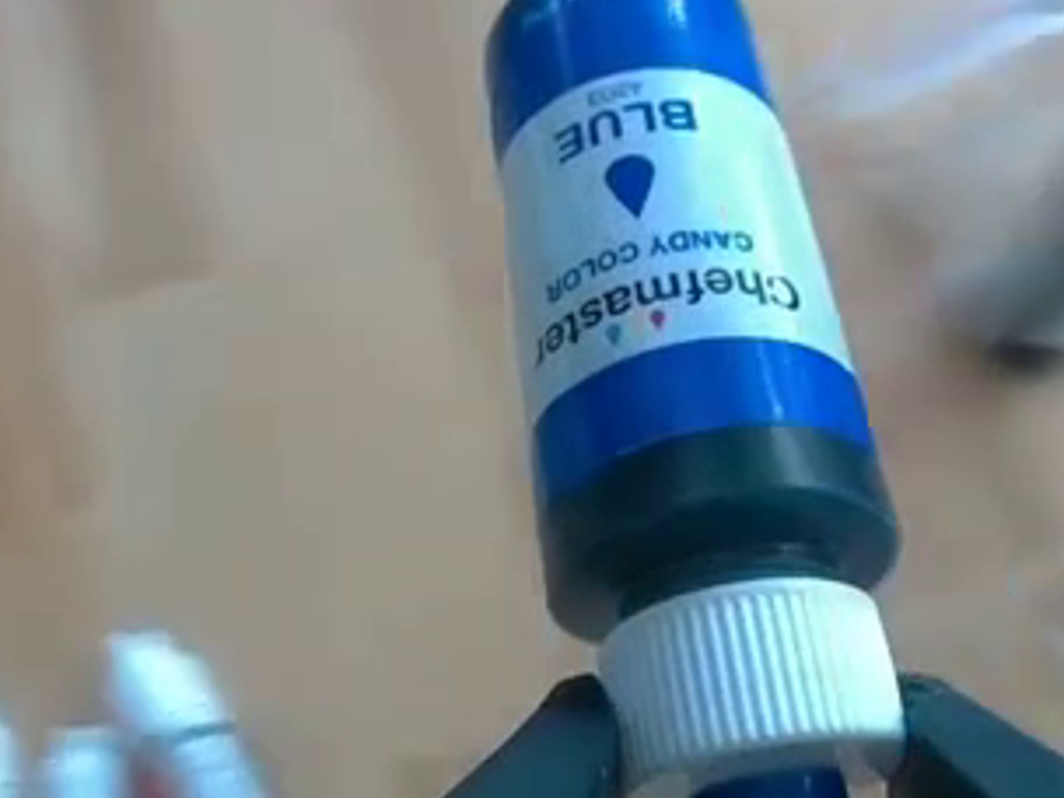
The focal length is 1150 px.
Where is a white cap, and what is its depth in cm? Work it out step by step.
Position in the image: (747, 670)
Edges: (614, 706), (892, 670)
Span in pixels = sqrt((892 - 614)^2 + (706 - 670)^2) = 280 px
Actual span: about 2.4 cm
Depth = focal length * actual span / span in pixels = 1150 * 2.4 / 280 = 9.9 cm
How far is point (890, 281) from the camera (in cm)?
30.2
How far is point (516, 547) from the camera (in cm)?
27.1
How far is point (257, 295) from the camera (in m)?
0.28
